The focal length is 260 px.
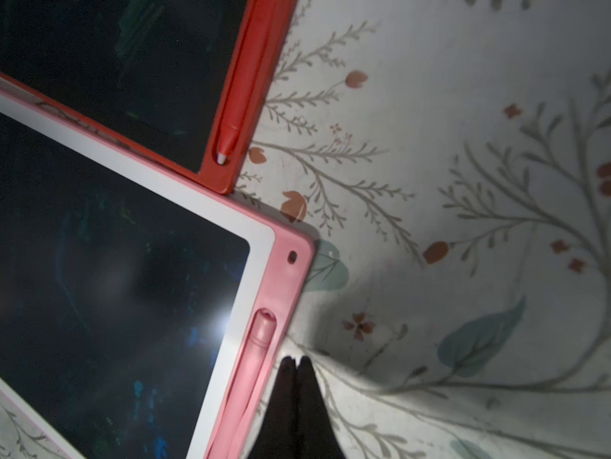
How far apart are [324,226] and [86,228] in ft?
0.41

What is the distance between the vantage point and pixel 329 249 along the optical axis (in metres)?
0.10

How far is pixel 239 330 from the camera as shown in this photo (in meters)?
0.11

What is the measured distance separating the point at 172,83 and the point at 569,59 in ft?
0.43

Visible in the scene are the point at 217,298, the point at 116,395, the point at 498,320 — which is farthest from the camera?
the point at 116,395

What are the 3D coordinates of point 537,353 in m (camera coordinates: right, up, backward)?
(0.073, -0.036, -0.083)

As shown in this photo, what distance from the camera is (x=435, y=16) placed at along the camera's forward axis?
7.9 cm

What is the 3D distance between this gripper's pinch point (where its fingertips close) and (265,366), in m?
0.02

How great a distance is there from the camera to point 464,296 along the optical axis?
3.43 inches

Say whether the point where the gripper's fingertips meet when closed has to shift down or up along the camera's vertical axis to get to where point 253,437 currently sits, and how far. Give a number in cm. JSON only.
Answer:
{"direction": "down", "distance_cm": 4.3}

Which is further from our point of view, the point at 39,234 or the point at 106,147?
the point at 39,234

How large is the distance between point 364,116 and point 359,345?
7.8 cm

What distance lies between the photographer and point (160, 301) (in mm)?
123

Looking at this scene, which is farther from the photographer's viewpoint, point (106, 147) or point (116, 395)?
point (116, 395)

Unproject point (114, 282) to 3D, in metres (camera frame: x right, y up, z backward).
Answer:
(-0.099, -0.026, -0.130)

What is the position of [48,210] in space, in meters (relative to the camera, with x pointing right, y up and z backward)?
(-0.143, 0.010, -0.138)

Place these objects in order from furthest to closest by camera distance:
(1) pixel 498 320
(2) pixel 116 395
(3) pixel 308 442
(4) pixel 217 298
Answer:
(2) pixel 116 395, (4) pixel 217 298, (1) pixel 498 320, (3) pixel 308 442

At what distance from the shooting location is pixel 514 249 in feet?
0.27

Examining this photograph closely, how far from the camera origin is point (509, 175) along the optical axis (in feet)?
0.26

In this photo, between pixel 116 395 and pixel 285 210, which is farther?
pixel 116 395

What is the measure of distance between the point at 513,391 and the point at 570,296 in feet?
0.11

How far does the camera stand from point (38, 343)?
0.16 metres

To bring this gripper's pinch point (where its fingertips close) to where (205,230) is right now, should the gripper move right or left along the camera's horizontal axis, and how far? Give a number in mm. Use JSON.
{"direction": "left", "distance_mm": 41}

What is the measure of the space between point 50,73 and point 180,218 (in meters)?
0.10

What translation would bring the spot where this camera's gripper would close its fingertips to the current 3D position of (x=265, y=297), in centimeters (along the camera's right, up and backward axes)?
(-1.4, 2.3, -0.8)

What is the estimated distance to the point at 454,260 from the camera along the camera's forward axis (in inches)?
3.41
